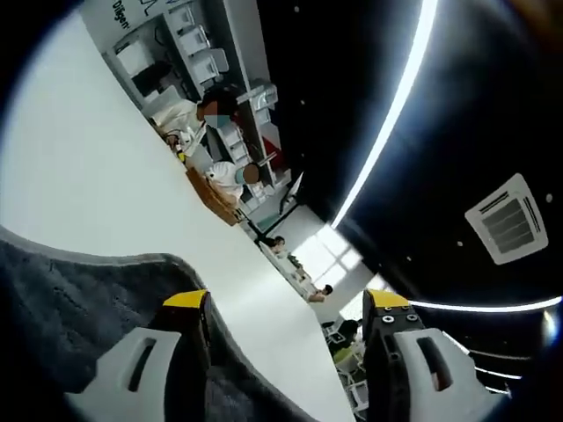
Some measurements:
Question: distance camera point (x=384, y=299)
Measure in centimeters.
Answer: About 8.6 cm

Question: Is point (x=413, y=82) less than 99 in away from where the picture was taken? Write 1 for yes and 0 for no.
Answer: 1

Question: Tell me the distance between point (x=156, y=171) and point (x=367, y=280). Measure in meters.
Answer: About 5.908 m

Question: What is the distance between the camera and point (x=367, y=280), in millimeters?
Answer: About 5031 mm

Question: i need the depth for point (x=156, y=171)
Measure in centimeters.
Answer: About 37.7 cm

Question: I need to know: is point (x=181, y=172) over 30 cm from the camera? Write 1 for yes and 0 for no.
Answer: 1

